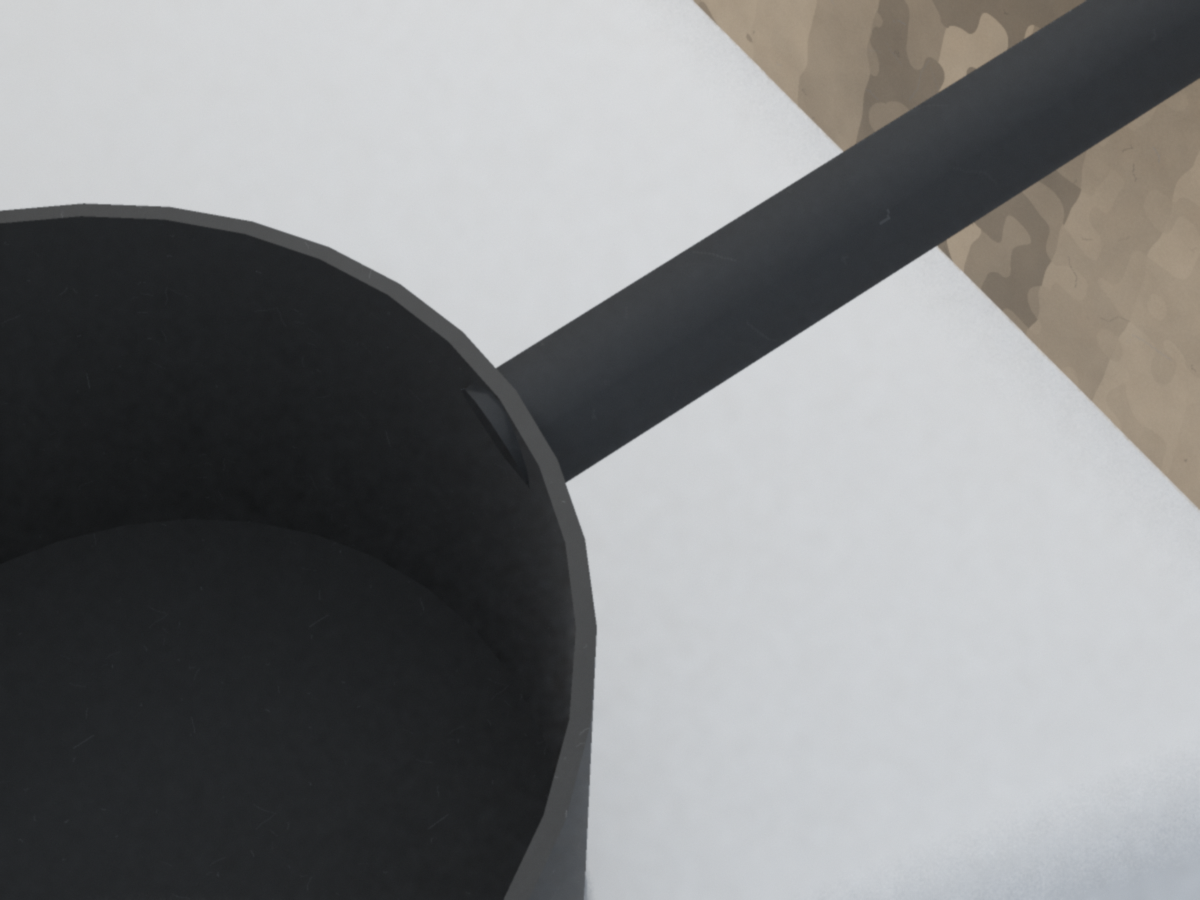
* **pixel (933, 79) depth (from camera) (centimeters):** 53.8
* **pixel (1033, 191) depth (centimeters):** 51.9
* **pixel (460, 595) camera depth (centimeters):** 33.4
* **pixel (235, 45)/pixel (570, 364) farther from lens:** pixel (235, 45)
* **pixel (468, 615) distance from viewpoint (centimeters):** 33.8
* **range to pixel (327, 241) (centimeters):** 40.7
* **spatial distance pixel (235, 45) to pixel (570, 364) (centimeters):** 22.8
